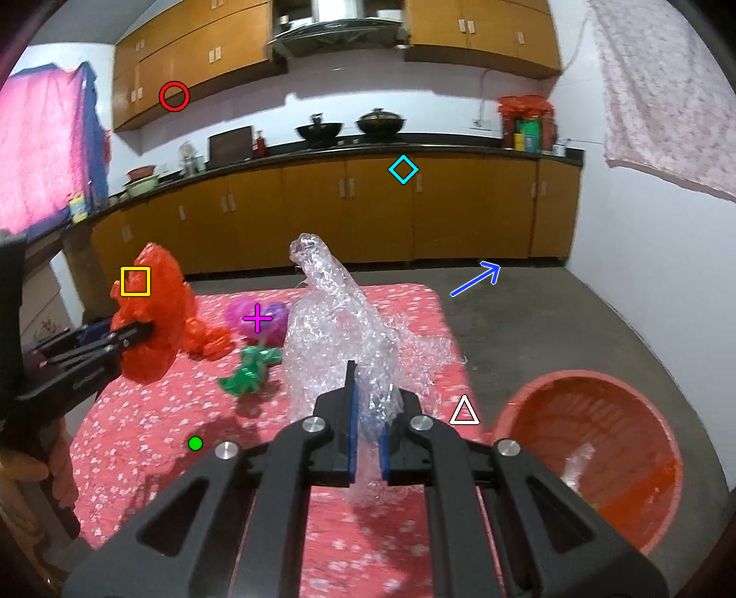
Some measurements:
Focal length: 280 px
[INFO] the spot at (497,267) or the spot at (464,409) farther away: the spot at (497,267)
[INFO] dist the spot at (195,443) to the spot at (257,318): 19.4 cm
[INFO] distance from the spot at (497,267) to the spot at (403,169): 88.4 cm
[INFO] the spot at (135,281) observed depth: 16.6 cm
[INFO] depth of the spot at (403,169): 144.3 cm
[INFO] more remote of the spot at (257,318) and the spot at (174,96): the spot at (174,96)
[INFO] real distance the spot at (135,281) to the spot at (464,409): 33.4 cm
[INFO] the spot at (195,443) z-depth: 24.3 cm
